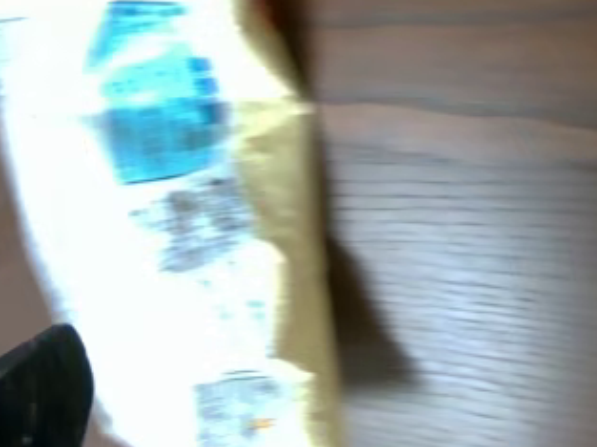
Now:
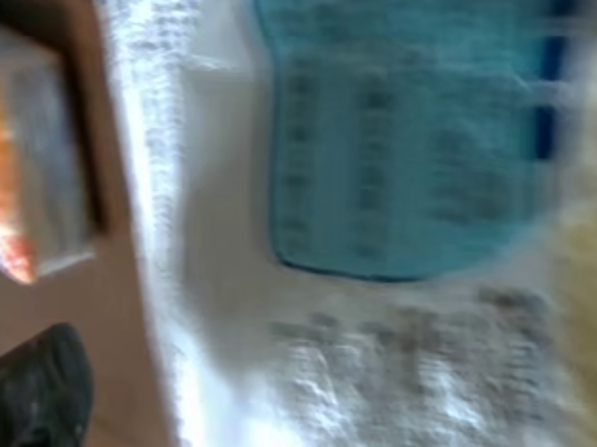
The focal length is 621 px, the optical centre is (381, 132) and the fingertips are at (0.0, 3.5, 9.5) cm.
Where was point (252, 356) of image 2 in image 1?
[118, 229]
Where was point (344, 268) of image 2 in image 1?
[151, 177]
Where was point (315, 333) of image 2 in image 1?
[144, 212]
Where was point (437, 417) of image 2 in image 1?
[202, 236]
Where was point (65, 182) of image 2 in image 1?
out of view
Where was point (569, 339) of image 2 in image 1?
[247, 192]
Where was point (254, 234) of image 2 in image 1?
[111, 178]
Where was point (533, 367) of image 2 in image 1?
[236, 206]
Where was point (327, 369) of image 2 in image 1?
[152, 226]
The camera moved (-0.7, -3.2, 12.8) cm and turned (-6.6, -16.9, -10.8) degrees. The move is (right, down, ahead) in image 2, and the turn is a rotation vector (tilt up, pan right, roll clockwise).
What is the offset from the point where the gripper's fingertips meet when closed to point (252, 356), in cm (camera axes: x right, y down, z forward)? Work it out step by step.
Same point in image 1: (118, 229)
Lens distortion: small
With the camera's turn undone = (118, 229) rotated by (6.6, 16.9, 10.8) degrees = (310, 122)
Disparity in y = 122 - 356 = -234 px
Pixels from centre = 122 - 132 = -10 px
Depth = (focal length · move down - pixels from centre · move ahead) / disparity = (621 · (-3.2) - (-10) · 12.8) / (-234) = (-1987.2 - (-128)) / (-234) = -1859.2 / (-234) = 7.9 cm
Right of the camera = (x - centre x) · depth / focal length = (252 - 381) · 7.9 / 621 = -1.6 cm
Down from the camera = (y - centre y) · depth / focal length = (356 - 132) · 7.9 / 621 = 2.8 cm
From the fingertips = (right, down, depth) - fingertips = (-1.6, 2.8, 7.9) - (0.0, 3.5, 9.5) = (-1.6, -0.7, -1.6) cm
Between the fingers? maybe
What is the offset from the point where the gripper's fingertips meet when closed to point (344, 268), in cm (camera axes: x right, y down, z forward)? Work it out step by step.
Same point in image 1: (151, 177)
Lens distortion: small
With the camera's turn undone = (151, 177) rotated by (6.6, 16.9, 10.8) degrees = (345, 80)
Disparity in y = 80 - 268 = -188 px
Pixels from centre = 80 - 132 = -52 px
Depth = (focal length · move down - pixels from centre · move ahead) / disparity = (621 · (-3.2) - (-52) · 12.8) / (-188) = (-1987.2 - (-665.6)) / (-188) = -1321.6 / (-188) = 7.0 cm
Right of the camera = (x - centre x) · depth / focal length = (344 - 381) · 7.0 / 621 = -0.4 cm
Down from the camera = (y - centre y) · depth / focal length = (268 - 132) · 7.0 / 621 = 1.5 cm
From the fingertips = (right, down, depth) - fingertips = (-0.4, 1.5, 7.0) - (0.0, 3.5, 9.5) = (-0.4, -2.0, -2.5) cm
Between the fingers? no
